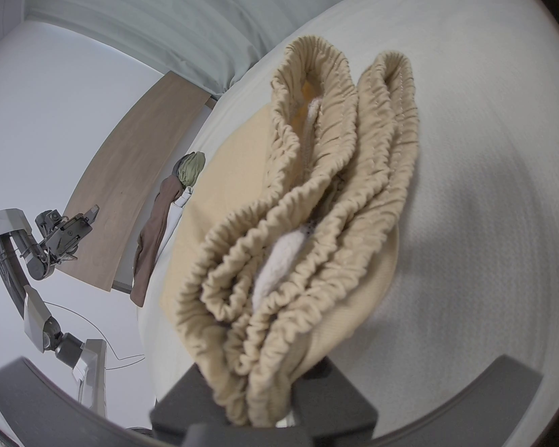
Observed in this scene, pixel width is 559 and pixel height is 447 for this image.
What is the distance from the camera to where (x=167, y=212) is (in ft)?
1.327

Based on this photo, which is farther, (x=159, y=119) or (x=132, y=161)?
(x=159, y=119)

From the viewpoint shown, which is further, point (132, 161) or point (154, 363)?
point (132, 161)

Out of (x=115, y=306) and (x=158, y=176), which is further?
(x=158, y=176)

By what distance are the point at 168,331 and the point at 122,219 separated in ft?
2.765

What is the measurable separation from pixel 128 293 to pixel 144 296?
0.526 metres

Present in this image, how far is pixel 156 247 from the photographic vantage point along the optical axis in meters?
0.399

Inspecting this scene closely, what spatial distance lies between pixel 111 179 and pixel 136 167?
15.8cm

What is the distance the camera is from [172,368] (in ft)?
0.504

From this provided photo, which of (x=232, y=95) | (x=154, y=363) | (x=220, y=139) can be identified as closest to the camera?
(x=154, y=363)

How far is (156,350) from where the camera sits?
0.674ft

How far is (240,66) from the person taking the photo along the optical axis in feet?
2.953

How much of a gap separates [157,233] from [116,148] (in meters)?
0.782

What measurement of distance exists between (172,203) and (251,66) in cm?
110.3

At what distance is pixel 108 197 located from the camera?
2.141ft

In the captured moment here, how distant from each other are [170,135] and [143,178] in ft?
1.115

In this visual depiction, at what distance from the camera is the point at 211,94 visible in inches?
43.52

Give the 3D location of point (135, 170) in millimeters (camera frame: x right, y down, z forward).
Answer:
(-801, -302, 758)

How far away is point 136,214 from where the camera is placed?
750 millimetres

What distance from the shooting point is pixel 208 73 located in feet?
3.112

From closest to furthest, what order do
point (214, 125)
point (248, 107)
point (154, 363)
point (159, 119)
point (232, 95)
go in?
point (154, 363) < point (248, 107) < point (214, 125) < point (232, 95) < point (159, 119)

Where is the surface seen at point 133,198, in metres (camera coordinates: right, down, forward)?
(-0.784, -0.138, 0.747)

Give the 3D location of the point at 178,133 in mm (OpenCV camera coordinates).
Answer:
(-647, -588, 942)
